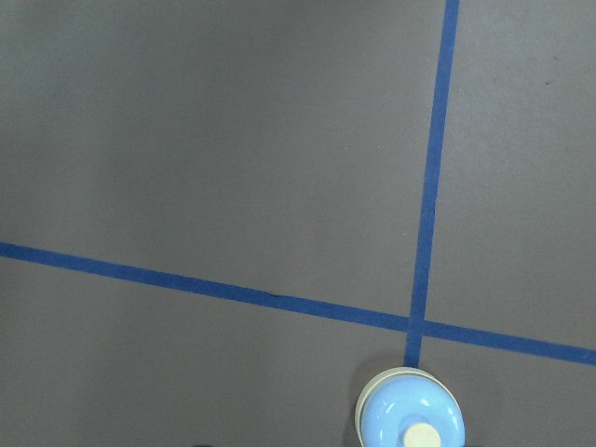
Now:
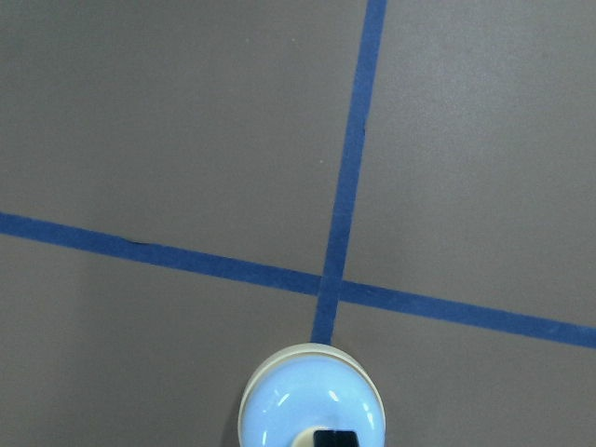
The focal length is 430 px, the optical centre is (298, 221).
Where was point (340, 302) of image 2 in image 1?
[423, 336]
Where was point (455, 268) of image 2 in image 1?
[508, 310]
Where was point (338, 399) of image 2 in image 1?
[429, 406]
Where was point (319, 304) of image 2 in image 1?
[408, 338]
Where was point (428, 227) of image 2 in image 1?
[486, 280]
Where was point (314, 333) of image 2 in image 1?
[406, 359]
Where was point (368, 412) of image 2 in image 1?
[452, 415]
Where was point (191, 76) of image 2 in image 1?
[308, 176]
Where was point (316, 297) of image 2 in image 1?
[405, 333]
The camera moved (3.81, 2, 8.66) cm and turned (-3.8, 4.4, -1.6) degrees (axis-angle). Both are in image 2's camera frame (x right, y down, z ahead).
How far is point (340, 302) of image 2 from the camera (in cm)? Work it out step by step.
In image 1: (423, 336)
Lens distortion: small
With the camera's turn undone = (423, 336) rotated by (3.8, -4.4, 1.6) degrees = (384, 307)
Shift in x = 384 − 340 = 44 px
Pixels from centre = 384 − 298 = 86 px
Depth = (focal length × move right − pixels from centre × move ahead) ÷ shift = (430 × 3.81 − 86 × 8.66) ÷ 44 = (1638.3 − 744.76) ÷ 44 = 893.54 ÷ 44 = 20.3 cm
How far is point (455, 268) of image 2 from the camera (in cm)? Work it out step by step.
In image 1: (508, 310)
Lens distortion: small
With the camera's turn undone = (508, 310) rotated by (3.8, -4.4, 1.6) degrees = (464, 283)
Shift in y = 283 − 268 = 15 px
Pixels from centre = 283 − 221 = 62 px
Depth = (focal length × move down − pixels from centre × move ahead) ÷ shift = (430 × 2 − 62 × 8.66) ÷ 15 = (860 − 536.92) ÷ 15 = 323.08 ÷ 15 = 21.5 cm
